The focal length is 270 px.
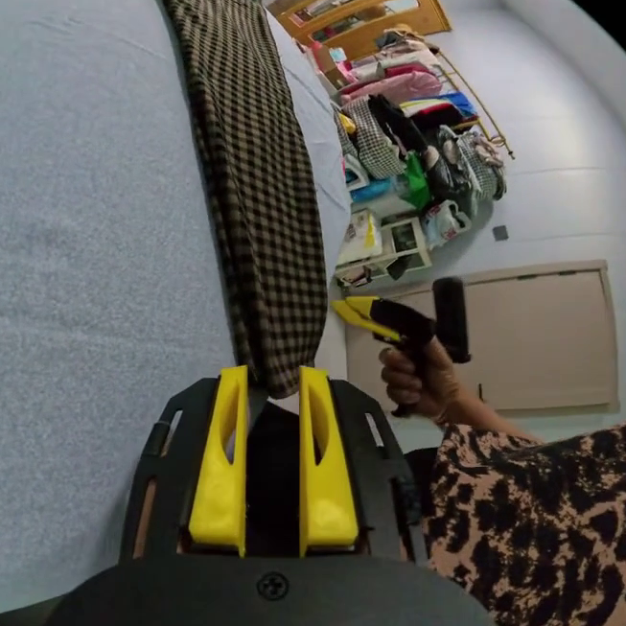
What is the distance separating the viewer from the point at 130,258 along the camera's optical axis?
185 millimetres

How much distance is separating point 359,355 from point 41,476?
250.8cm

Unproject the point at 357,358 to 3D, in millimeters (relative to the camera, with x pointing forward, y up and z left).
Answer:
(2513, -408, -418)

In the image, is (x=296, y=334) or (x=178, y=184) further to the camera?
(x=296, y=334)

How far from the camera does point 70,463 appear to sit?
0.11 m

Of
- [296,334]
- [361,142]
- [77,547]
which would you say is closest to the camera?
[77,547]

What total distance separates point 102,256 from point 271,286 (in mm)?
182

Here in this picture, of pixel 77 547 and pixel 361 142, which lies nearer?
pixel 77 547

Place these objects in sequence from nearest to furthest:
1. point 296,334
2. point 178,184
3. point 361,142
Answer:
point 178,184, point 296,334, point 361,142

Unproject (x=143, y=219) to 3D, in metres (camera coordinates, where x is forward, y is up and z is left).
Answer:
(0.200, 0.088, 0.140)

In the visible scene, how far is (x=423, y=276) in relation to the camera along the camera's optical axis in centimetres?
241.5

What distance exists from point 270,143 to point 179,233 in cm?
22.3

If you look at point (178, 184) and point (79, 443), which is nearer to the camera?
point (79, 443)

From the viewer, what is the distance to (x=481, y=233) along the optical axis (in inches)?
87.30

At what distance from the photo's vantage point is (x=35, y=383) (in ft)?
0.34

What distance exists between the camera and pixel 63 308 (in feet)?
0.43

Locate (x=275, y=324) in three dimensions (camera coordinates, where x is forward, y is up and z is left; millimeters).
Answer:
(307, -12, 42)

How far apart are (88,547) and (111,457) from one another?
7.2 centimetres

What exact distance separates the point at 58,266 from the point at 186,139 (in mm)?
206

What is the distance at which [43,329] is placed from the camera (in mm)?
117

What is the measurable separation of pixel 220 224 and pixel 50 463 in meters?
0.26

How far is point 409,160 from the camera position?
1.89 m

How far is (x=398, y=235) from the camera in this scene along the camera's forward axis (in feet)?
7.50
